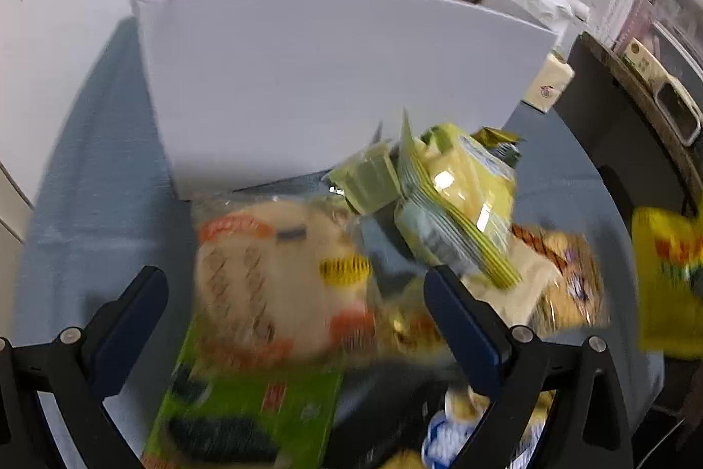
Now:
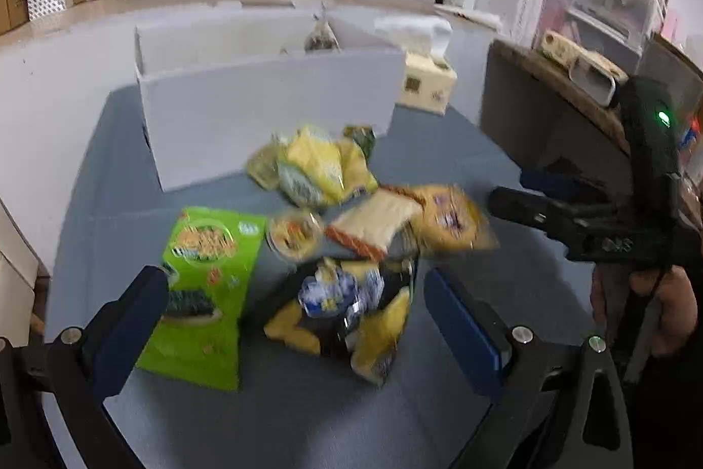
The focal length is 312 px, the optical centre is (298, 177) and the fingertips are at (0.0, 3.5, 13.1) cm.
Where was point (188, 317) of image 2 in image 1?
[230, 463]
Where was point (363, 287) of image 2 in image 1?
[526, 449]
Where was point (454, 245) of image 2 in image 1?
[577, 324]
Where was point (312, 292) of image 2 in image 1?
[442, 441]
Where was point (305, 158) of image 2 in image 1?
[461, 196]
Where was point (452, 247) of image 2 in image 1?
[574, 326]
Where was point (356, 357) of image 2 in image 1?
out of view
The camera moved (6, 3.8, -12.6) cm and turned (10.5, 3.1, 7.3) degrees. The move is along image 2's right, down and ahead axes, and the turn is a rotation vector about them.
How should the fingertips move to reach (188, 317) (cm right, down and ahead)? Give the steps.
Same point in image 1: (230, 463)
Lens distortion: too large to triangulate
Estimated depth ≈ 18.3 cm
Right of the camera ≈ -7.3 cm
Down from the camera ≈ 9.2 cm
From the fingertips = (right, down, depth) - fingertips = (-7.3, 9.2, 18.3) - (0.0, 3.5, 13.1) = (-7.3, 5.7, 5.2) cm
Between the fingers? no
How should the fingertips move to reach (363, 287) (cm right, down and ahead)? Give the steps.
Same point in image 1: (526, 449)
Lens distortion: too large to triangulate
Estimated depth ≈ 17.2 cm
Right of the camera ≈ 3.8 cm
Down from the camera ≈ 6.4 cm
From the fingertips = (right, down, depth) - fingertips = (3.8, 6.4, 17.2) - (0.0, 3.5, 13.1) = (3.8, 2.9, 4.1) cm
Between the fingers? no
